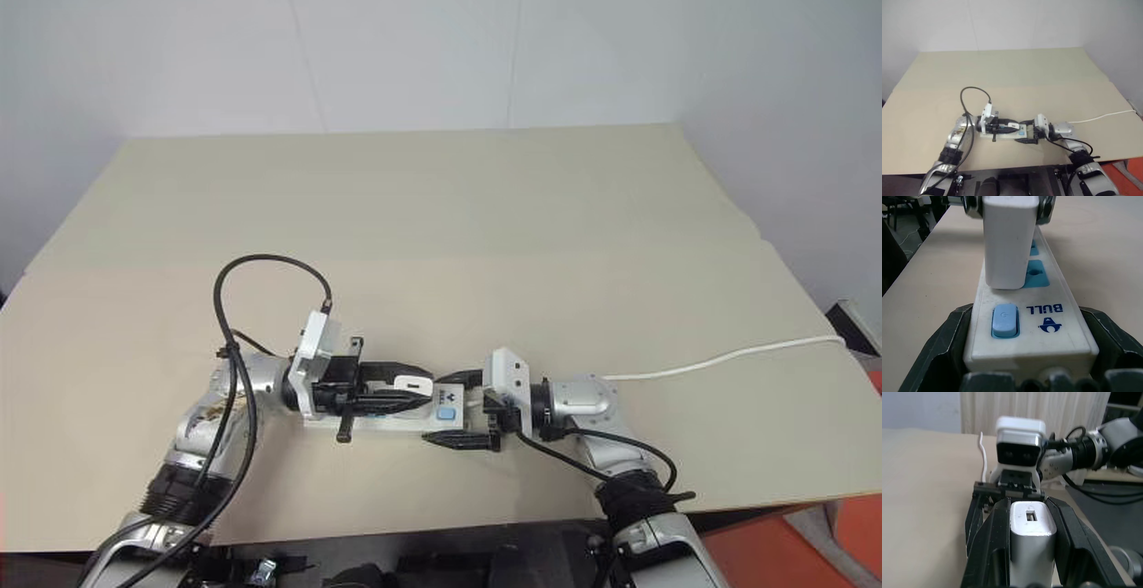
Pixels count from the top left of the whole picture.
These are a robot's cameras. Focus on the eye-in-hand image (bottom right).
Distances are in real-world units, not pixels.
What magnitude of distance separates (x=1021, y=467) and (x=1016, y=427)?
0.044 metres

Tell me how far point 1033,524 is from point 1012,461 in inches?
3.94

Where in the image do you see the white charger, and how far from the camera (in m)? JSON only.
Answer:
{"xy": [1031, 543], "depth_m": 0.071}

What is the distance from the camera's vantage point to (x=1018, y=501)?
9.4 centimetres

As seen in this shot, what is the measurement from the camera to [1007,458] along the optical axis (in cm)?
16.3

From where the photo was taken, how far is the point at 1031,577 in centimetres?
7.9

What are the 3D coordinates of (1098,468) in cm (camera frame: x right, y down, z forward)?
(15.2, -3.9, 28.4)

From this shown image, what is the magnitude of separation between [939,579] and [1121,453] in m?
0.297

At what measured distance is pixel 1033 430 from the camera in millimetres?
143

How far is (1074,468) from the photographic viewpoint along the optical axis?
0.929 feet

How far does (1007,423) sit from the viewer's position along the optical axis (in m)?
0.147

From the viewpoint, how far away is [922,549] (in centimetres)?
15.8

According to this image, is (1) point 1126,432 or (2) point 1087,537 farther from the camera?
(1) point 1126,432

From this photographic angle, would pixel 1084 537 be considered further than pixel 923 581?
No

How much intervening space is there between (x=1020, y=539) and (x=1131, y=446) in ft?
0.883

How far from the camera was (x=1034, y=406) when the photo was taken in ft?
4.630

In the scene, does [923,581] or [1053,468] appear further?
[1053,468]

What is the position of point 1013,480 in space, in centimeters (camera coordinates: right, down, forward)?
(0.1, -1.0, 17.0)
